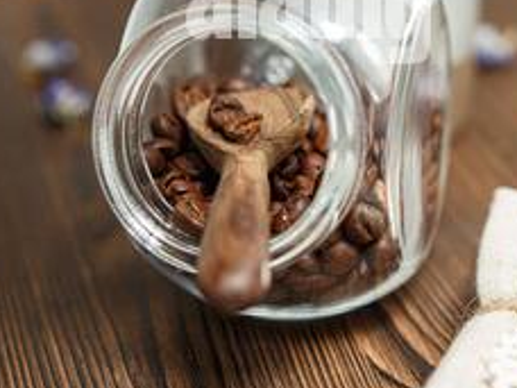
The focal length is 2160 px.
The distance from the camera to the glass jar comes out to 53 cm.
